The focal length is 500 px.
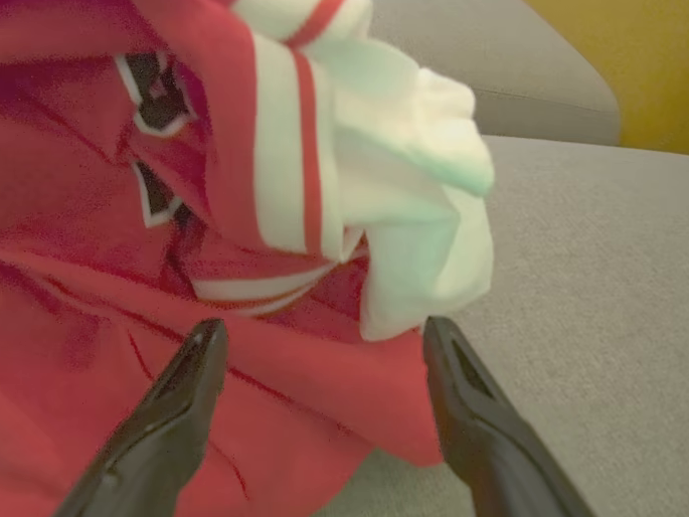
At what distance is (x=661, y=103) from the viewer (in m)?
0.73

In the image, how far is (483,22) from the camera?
0.76m

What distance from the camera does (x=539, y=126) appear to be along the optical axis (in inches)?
25.83

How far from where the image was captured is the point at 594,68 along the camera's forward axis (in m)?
0.81

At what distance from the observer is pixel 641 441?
27.7cm

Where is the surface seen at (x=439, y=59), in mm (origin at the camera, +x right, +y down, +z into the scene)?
(114, -240, 605)

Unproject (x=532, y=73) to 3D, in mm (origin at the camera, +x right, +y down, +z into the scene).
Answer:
(258, -254, 695)

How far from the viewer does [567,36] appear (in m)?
0.86

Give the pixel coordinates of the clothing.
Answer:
(79, 222)

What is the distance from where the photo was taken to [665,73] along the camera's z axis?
2.382 feet

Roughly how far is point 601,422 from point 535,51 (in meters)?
0.65

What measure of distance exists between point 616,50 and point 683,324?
1.933ft

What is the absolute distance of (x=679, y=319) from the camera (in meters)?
0.37

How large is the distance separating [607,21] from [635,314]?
65.3 centimetres

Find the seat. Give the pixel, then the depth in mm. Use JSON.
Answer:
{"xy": [683, 343], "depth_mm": 352}

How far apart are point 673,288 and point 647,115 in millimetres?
458

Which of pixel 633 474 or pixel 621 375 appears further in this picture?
pixel 621 375
